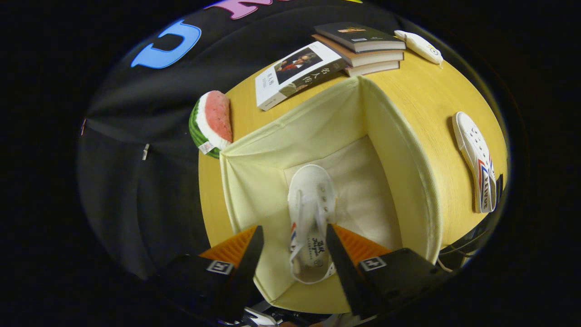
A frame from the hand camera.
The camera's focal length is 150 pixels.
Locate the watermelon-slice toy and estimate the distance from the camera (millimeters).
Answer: 213,120, 367 mm
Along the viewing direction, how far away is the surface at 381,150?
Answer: Approximately 197 mm.
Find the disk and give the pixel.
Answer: This photo doesn't show any disk.
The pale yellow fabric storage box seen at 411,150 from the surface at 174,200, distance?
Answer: Best guess: 913 mm.
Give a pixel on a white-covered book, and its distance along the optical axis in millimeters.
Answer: 295,72, 293 mm
